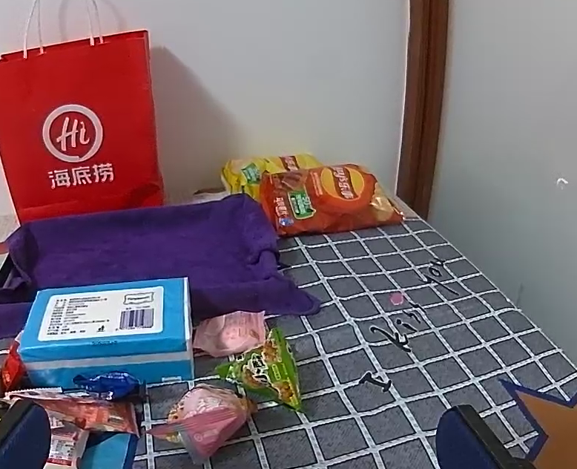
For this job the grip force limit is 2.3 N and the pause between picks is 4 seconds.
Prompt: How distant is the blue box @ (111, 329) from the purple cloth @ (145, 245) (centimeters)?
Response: It's about 23.4 centimeters.

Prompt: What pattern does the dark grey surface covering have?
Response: A grid of white lines

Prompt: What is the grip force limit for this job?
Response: The grip force limit is 2.3 N.

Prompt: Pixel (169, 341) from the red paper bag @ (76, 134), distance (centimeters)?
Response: approx 34.9 centimeters

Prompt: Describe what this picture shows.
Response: A table with a grey checked cover holds a red paper bag, a purple cloth, a blue box and assorted snack packets, with a plain wall behind.

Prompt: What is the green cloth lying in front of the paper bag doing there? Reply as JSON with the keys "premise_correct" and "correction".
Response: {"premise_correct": false, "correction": "The cloth in front of the paper bag is purple, not green."}

